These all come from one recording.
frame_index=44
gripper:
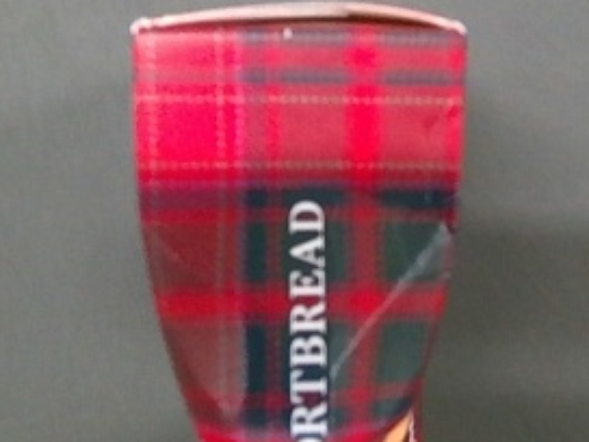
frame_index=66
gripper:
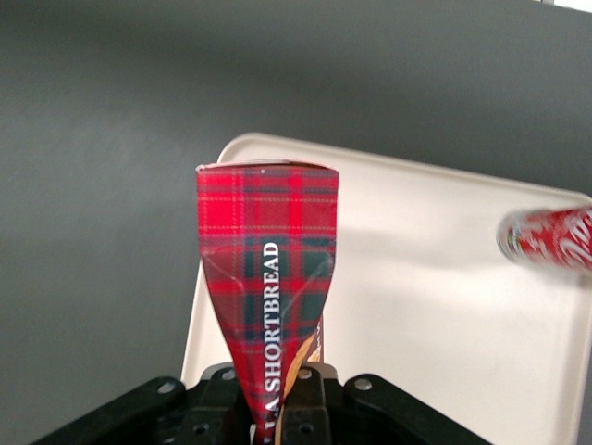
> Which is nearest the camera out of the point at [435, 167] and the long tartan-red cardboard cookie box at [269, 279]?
the long tartan-red cardboard cookie box at [269, 279]
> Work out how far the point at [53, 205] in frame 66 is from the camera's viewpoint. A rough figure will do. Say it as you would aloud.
three hundred thirty millimetres
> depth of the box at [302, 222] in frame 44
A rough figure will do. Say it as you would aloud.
one hundred four millimetres
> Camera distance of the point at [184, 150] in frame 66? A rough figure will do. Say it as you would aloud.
three hundred thirty-six millimetres
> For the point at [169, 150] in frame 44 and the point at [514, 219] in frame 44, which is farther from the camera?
the point at [514, 219] in frame 44
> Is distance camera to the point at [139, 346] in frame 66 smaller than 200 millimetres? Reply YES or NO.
NO
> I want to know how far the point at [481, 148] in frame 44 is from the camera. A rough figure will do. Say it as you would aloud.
two hundred twenty-six millimetres
